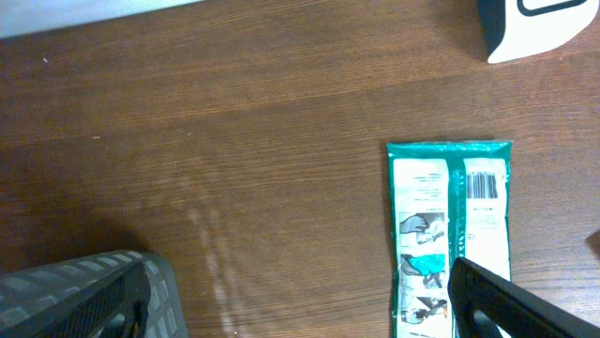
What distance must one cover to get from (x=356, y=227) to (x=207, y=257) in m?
0.190

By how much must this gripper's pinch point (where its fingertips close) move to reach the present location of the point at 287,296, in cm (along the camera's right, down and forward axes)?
(-1.7, 12.1, 27.8)

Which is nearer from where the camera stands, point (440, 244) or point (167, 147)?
point (440, 244)

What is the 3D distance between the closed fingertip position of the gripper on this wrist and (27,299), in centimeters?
22.0

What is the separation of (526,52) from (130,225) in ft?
1.726

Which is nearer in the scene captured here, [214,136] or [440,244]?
[440,244]

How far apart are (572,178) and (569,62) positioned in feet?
0.456

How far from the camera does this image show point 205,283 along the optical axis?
381 mm

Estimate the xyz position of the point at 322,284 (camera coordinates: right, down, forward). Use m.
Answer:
(0.025, 0.139, 0.371)

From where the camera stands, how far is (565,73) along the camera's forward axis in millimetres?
360

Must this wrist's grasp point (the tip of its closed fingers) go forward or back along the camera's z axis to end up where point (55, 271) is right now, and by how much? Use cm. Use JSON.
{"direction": "forward", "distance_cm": 15.7}

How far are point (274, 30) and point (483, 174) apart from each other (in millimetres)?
307

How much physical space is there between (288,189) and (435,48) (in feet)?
0.823

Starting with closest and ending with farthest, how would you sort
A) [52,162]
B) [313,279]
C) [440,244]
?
[440,244]
[313,279]
[52,162]

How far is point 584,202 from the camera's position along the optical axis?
35.3 cm

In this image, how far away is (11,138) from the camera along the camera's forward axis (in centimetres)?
40.8

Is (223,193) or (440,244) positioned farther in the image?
(223,193)

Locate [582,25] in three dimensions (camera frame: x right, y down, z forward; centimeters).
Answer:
(28.9, -14.8, 31.1)

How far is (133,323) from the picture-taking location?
0.286ft

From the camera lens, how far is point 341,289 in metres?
0.369

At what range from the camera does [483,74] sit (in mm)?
367

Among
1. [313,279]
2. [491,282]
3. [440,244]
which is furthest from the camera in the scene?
[313,279]

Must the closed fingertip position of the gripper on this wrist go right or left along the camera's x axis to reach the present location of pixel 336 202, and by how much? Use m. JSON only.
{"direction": "right", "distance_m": 0.043}

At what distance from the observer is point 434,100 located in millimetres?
370

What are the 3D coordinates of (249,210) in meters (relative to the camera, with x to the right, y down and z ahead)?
(-0.065, 0.051, 0.381)

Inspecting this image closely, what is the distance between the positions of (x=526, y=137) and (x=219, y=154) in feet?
1.227

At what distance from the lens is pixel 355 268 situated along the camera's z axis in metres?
0.369
